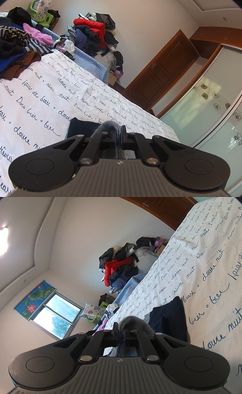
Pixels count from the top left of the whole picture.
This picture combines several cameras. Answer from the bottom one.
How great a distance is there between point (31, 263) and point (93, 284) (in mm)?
1869

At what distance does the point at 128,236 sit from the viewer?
2114 millimetres

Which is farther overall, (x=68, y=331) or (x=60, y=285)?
(x=60, y=285)

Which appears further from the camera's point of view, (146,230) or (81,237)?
(81,237)

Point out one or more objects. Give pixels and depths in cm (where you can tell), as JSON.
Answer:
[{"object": "window", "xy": [56, 316]}, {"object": "dark navy panel", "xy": [168, 316], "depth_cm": 25.1}]

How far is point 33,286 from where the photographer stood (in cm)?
242.0

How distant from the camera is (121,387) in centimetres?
3.6

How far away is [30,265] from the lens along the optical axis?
84.87 inches

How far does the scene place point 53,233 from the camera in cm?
222.7

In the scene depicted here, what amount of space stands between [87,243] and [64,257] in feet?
2.63

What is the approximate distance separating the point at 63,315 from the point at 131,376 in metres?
2.85

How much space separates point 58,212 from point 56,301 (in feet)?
7.51

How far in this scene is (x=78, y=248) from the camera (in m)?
2.45

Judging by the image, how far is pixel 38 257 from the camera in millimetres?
2234

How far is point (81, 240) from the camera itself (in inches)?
91.24

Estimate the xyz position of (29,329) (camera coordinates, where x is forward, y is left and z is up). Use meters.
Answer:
(1.755, 1.920, -0.653)

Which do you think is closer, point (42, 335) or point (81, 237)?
point (42, 335)

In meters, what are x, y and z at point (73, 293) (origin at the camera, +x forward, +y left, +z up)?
(3.000, 1.309, 0.145)
